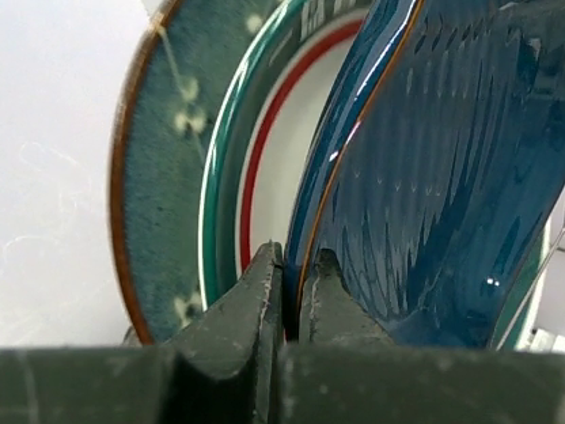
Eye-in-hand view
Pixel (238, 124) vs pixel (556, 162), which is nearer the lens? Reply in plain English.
Pixel (238, 124).
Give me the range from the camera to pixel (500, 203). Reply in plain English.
The depth is 19.8 cm.
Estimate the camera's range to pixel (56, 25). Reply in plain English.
57.2 cm from the camera.
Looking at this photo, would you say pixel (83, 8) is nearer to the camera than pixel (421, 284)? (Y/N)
N
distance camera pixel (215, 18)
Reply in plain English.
I'd say 17.0 cm.
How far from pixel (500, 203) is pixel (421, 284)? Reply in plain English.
The distance is about 4.9 cm.
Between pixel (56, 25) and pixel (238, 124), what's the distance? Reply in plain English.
Roughly 50.8 cm in a straight line.
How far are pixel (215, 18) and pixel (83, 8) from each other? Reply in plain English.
Best guess: 48.7 cm.
